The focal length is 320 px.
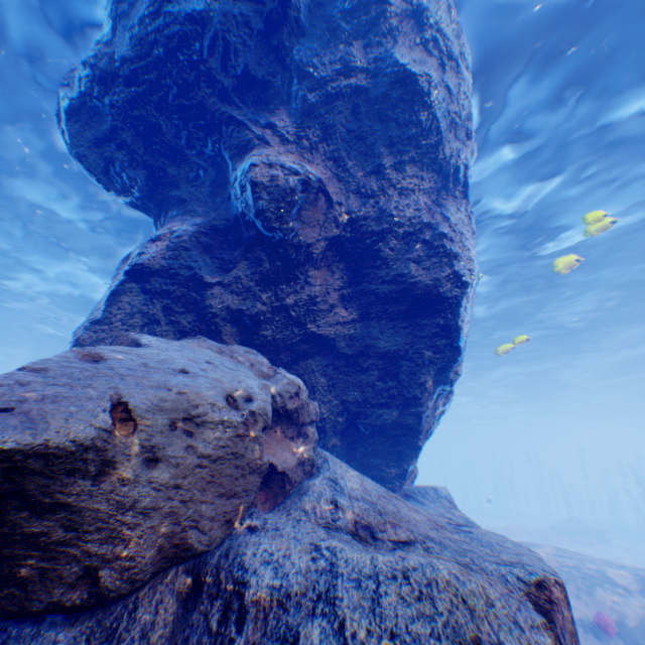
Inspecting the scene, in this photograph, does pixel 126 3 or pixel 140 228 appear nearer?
pixel 126 3

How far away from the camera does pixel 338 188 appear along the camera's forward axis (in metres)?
5.29

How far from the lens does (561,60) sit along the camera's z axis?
24.3 feet

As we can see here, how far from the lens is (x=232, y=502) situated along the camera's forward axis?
2.76 metres

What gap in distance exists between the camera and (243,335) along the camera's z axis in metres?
5.02

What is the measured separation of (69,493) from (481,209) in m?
13.1

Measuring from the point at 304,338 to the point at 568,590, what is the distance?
9.43 m

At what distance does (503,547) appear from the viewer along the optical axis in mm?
3512

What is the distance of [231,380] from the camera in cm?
333

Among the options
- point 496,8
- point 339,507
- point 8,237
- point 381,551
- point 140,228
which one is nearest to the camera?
point 381,551

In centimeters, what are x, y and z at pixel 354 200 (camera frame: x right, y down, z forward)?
(53, -203, 534)

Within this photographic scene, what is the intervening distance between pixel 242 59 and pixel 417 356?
5.42 metres

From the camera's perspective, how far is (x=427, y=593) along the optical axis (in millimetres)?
1843

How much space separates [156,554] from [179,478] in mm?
464

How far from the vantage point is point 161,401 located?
2.50 m

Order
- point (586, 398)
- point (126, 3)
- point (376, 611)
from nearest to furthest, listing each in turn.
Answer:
point (376, 611) → point (126, 3) → point (586, 398)

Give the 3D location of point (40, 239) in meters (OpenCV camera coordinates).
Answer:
(-12.47, -3.68, 14.28)

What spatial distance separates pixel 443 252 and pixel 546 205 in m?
8.81

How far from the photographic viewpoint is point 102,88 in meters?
4.70

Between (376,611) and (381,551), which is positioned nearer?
(376,611)

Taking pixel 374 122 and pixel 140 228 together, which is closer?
pixel 374 122

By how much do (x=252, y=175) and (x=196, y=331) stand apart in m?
2.37

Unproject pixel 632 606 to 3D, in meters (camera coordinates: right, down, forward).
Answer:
(7.17, 6.56, 7.46)
